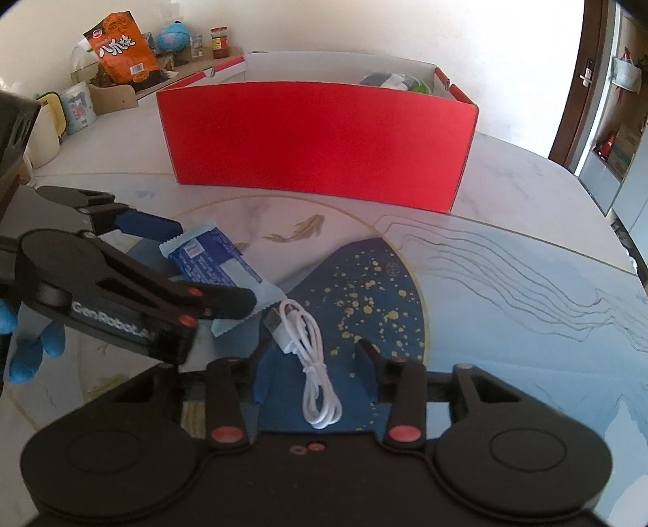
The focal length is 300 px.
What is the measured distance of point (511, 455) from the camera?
43 mm

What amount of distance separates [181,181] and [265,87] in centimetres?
14.5

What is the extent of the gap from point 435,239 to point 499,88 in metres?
1.005

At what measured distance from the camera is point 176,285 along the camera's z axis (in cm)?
12.2

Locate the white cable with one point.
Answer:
(312, 365)

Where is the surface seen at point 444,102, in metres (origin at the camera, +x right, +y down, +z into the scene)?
(0.091, -0.126, 0.177)

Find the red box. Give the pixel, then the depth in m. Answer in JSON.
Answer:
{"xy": [316, 138], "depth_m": 0.224}

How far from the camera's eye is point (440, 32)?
0.702m

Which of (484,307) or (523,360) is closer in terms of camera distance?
(523,360)

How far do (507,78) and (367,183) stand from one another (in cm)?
100.4

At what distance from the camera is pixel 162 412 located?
0.199 ft

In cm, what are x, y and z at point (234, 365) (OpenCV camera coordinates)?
(-2.7, 2.9, 9.4)

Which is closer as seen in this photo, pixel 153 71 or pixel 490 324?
pixel 490 324

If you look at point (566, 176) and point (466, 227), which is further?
point (566, 176)

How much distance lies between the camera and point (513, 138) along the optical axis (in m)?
0.891

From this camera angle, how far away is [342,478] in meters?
0.045

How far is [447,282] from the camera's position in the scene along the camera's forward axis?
20.3cm

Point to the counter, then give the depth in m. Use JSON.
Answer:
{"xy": [506, 284], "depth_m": 0.202}

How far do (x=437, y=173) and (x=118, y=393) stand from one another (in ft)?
0.826

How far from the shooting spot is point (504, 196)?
0.940 ft
